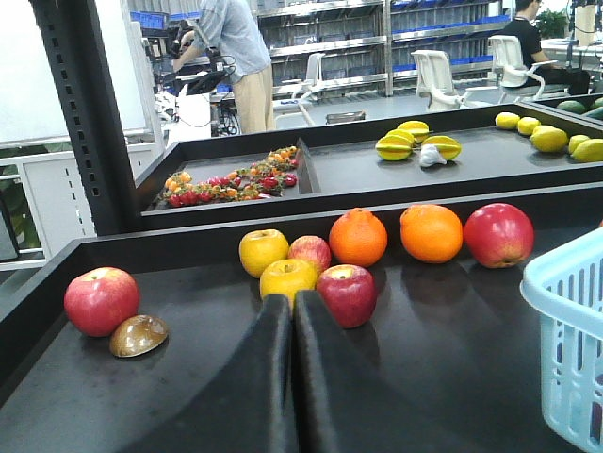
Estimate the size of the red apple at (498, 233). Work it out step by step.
Actual size ≈ 9.6 cm
Endpoints: (485, 205), (514, 265)
Apparent size = √((514 − 485)² + (265 − 205)²) = 67 px
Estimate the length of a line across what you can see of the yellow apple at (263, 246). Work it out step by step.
Actual size ≈ 8.1 cm
Endpoints: (242, 263), (282, 233)
Apparent size = √((282 − 242)² + (263 − 233)²) = 50 px
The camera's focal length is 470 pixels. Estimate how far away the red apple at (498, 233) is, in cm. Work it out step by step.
Distance = focal length × actual size ÷ apparent size = 470 × 9.6 ÷ 67 = 67.3 cm
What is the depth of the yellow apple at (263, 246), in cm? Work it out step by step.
Distance = focal length × actual size ÷ apparent size = 470 × 8.1 ÷ 50 = 76.1 cm
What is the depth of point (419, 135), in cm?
147.2
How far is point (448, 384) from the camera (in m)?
0.499
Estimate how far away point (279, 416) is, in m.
0.067
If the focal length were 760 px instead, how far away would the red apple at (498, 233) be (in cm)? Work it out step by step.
Distance = focal length × actual size ÷ apparent size = 760 × 9.6 ÷ 67 = 108.9 cm
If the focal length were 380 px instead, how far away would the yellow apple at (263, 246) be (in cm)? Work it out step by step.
Distance = focal length × actual size ÷ apparent size = 380 × 8.1 ÷ 50 = 61.6 cm
